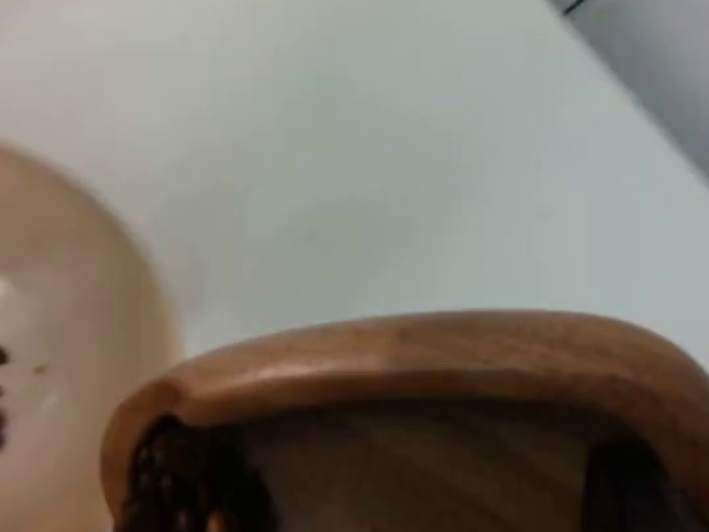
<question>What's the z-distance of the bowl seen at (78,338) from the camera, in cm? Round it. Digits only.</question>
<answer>38</answer>
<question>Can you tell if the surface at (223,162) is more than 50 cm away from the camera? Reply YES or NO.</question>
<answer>NO.</answer>
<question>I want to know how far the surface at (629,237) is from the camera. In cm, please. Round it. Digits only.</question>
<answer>49</answer>
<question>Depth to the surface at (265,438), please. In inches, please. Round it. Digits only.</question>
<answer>5</answer>
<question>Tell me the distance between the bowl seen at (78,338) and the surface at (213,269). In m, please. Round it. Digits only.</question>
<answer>0.07</answer>
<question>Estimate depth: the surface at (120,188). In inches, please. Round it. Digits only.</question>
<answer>16</answer>
